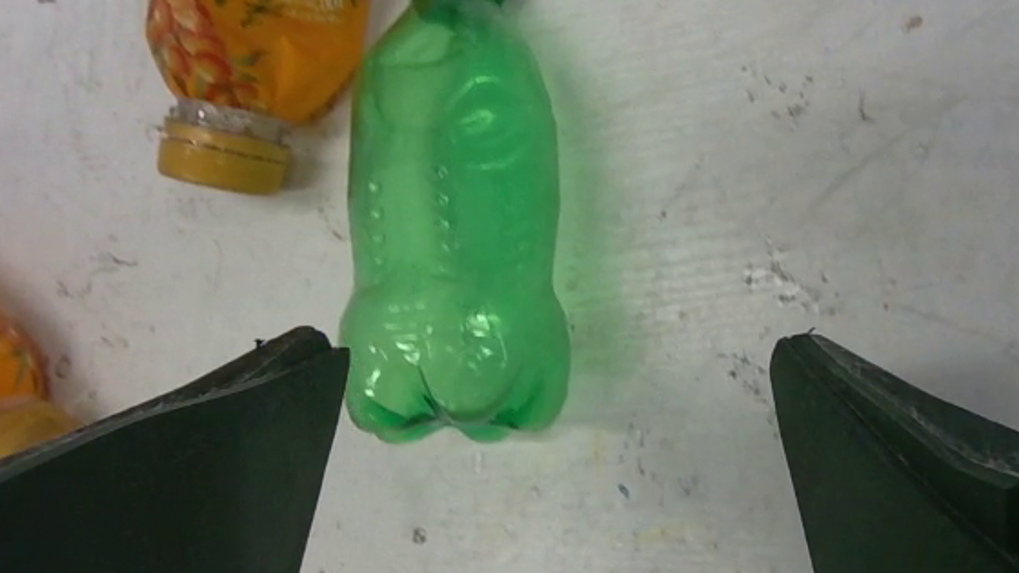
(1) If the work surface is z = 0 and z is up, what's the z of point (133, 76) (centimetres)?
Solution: 0.0 cm
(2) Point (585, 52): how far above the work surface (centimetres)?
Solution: 0.0 cm
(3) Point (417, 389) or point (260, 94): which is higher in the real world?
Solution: point (417, 389)
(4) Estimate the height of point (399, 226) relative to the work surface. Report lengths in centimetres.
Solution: 5.8 cm
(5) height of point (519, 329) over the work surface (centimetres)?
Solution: 5.4 cm
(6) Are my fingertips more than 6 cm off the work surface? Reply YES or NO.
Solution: YES
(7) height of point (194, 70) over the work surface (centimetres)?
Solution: 5.2 cm
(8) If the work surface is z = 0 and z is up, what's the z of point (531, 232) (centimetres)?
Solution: 3.9 cm
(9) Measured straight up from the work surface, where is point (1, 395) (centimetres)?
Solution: 2.9 cm
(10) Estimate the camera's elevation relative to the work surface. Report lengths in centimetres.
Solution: 23.8 cm
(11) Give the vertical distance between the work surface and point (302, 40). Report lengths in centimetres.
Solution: 3.0 cm
